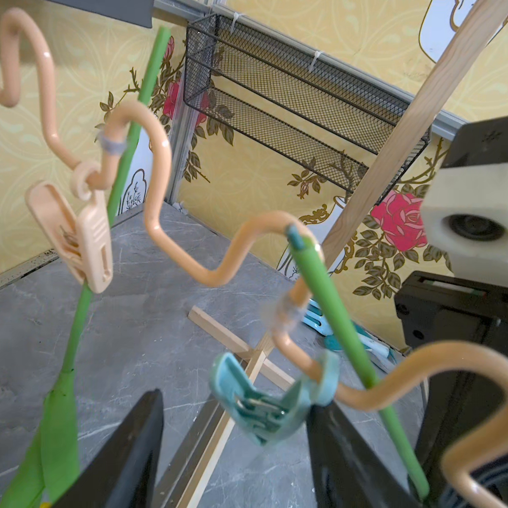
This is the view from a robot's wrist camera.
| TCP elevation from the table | 31.1cm. |
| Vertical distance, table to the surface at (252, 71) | 33.6cm. |
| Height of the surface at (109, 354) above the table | 0.0cm. |
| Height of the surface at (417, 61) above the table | 45.4cm. |
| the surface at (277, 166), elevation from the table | 19.1cm. |
